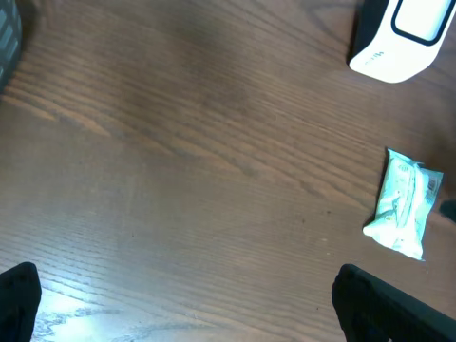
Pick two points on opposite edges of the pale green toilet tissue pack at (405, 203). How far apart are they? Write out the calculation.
Actual size ≈ 13.0 cm
Edge pixels: (391, 248), (418, 163)
Size in pixels = √((418 - 391)² + (248 - 163)²) = 89 px
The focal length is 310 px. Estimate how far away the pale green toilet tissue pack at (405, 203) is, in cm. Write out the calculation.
Depth = focal length · actual size / size in pixels = 310 · 13.0 / 89 = 45.3 cm
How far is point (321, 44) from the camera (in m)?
0.423
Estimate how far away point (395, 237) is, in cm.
42.4
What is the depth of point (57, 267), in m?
0.328
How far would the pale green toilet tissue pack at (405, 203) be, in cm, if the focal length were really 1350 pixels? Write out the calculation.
Depth = focal length · actual size / size in pixels = 1350 · 13.0 / 89 = 197.2 cm
